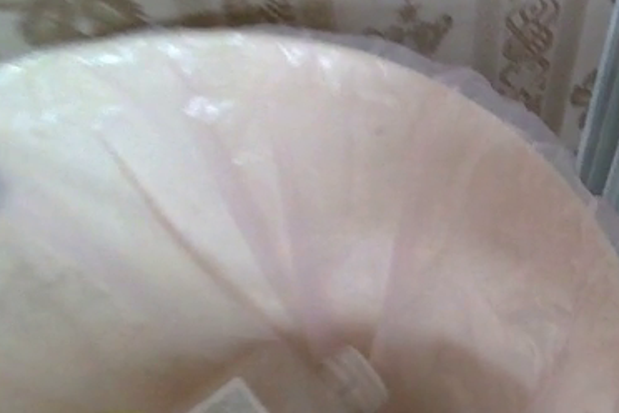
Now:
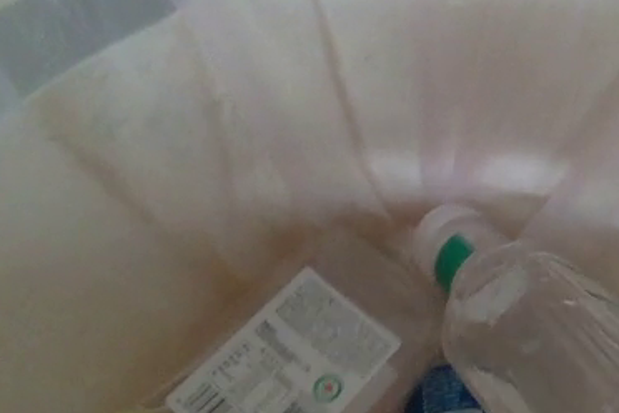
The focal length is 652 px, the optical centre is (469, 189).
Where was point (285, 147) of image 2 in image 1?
[137, 301]
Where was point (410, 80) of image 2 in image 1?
[236, 223]
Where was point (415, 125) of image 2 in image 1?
[256, 260]
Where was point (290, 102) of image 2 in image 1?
[131, 262]
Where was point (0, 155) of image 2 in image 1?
out of view
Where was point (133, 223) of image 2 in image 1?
out of view
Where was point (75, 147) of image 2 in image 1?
out of view
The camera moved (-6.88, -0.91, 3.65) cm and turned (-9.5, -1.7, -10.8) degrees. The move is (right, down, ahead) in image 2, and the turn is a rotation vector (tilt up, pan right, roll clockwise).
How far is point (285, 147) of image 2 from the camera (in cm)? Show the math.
Same point in image 1: (137, 301)
Lens distortion: small
Without the rotation = (137, 301) rotated by (9.5, 1.7, 10.8) degrees = (158, 131)
Disparity in x = 158 − 285 = -127 px
Pixels from centre = 158 − 469 = -311 px
Depth = (focal length × move right − pixels from centre × move ahead) / disparity = (652 × (-6.88) − (-311) × 3.65) / (-127) = (-4485.76 − (-1135.15)) / (-127) = -3350.61 / (-127) = 26.4 cm
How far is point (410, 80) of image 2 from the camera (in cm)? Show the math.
Same point in image 1: (236, 223)
Lens distortion: small
Without the rotation = (236, 223) rotated by (9.5, 1.7, 10.8) degrees = (263, 73)
Disparity in x = 263 − 410 = -147 px
Pixels from centre = 263 − 469 = -206 px
Depth = (focal length × move right − pixels from centre × move ahead) / disparity = (652 × (-6.88) − (-206) × 3.65) / (-147) = (-4485.76 − (-751.9)) / (-147) = -3733.86 / (-147) = 25.4 cm
